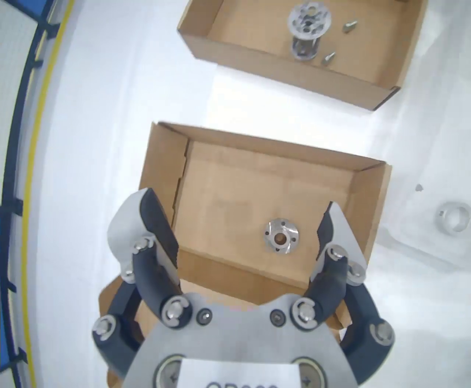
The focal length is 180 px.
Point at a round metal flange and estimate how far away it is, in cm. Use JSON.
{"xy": [282, 236], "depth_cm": 27.9}
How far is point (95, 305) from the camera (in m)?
0.989
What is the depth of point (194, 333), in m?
0.055
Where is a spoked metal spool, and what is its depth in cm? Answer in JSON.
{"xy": [306, 21], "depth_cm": 21.4}
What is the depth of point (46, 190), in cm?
106.5
